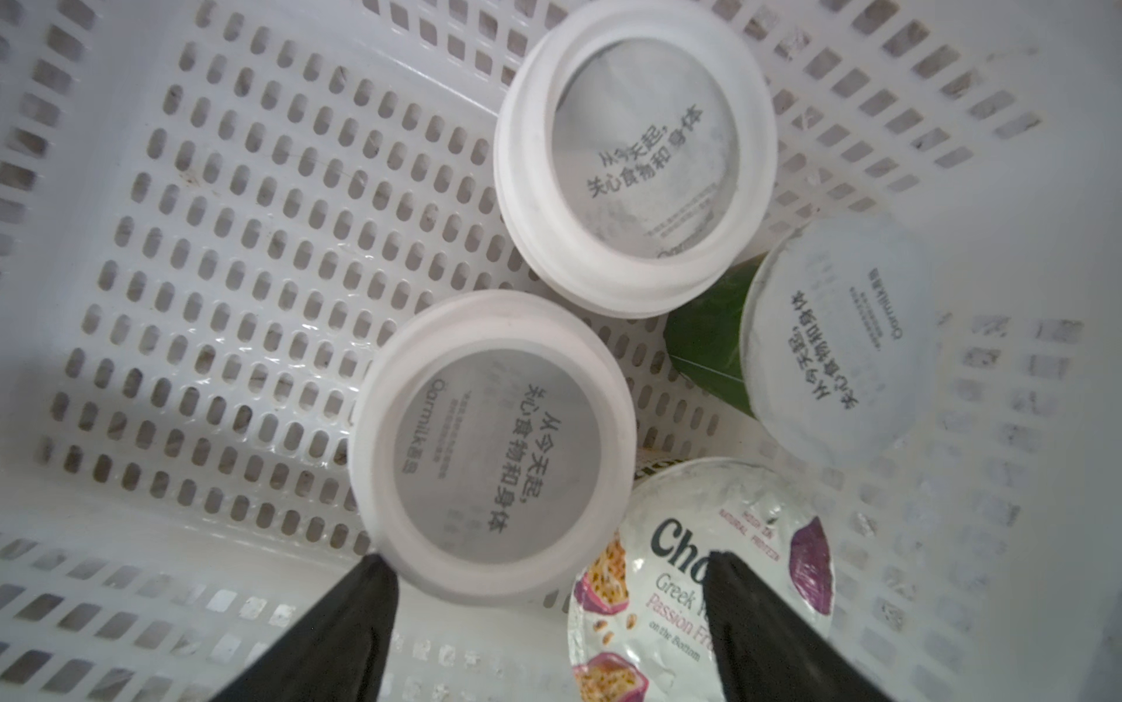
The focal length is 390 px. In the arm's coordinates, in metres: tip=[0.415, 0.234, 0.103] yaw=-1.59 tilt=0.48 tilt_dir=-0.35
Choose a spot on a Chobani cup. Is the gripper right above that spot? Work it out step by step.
Chobani cup: pixel (699, 510)
Going straight down, the gripper lands at: (555, 574)
Gap right in the picture ≈ 0.051 m
Gap up in the picture ≈ 0.003 m
Picture right, in the arm's axes = (cos(yaw), sin(yaw)) = (cos(-1.59), sin(-1.59)) = (-0.019, -1.000)
Picture up, in the arm's axes = (-sin(yaw), cos(yaw)) = (1.000, -0.019)
Move = gap right · picture right + gap up · picture up = 0.051 · (-0.019, -1.000) + 0.003 · (1.000, -0.019) = (0.002, -0.051) m
Goal = tip + move = (0.415, 0.234) + (0.002, -0.051) = (0.417, 0.183) m
Distance to move = √(0.002² + (-0.051)²) = 0.051 m
Lined up (within 0.02 m)? 0.051 ≥ 0.02, so no
